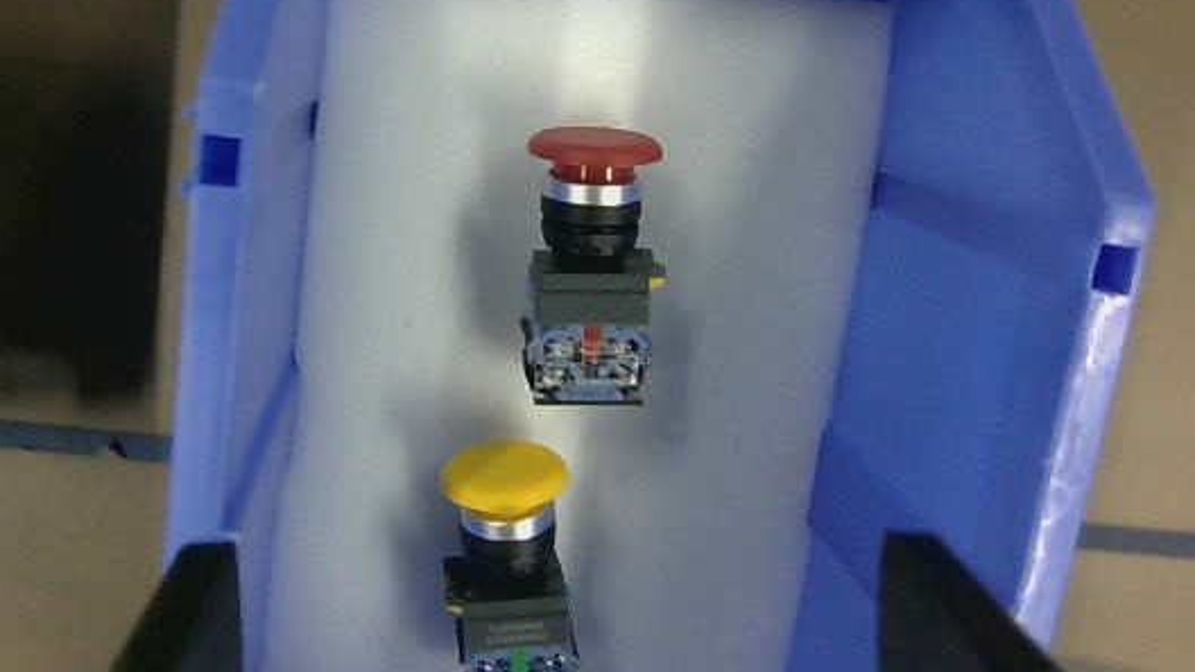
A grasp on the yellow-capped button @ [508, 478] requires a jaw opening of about 3.7 centimeters.
